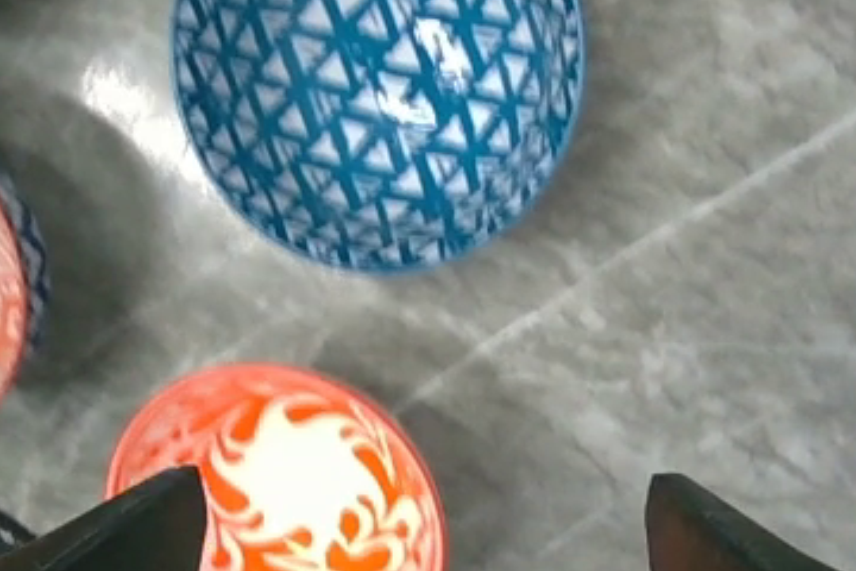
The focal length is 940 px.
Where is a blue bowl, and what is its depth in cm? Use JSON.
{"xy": [379, 17], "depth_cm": 29.9}
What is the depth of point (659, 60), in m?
0.301
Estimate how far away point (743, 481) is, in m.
0.335
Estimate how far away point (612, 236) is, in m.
0.318
